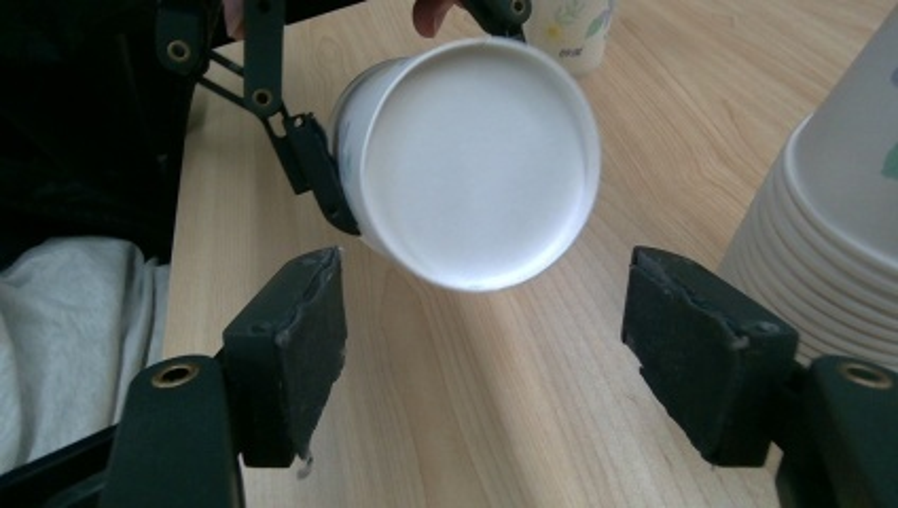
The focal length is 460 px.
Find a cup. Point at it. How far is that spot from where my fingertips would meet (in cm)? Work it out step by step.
Where the fingertips would meet: at (484, 280), depth ≈ 11.2 cm
Cup: at (467, 130), depth ≈ 11.1 cm
Ahead = object depth − fingertip depth = 11.1 − 11.2 = -0.1 cm
Right of the fingertips ≈ -0.4 cm
Down from the fingertips ≈ -3.6 cm
Total distance = √(ahead² + right² + down²) = √((-0.1)² + (-0.4)² + (-3.6)²) = 3.6 cm
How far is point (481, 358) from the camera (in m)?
0.209
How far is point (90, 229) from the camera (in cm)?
30.8
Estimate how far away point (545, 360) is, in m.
0.204
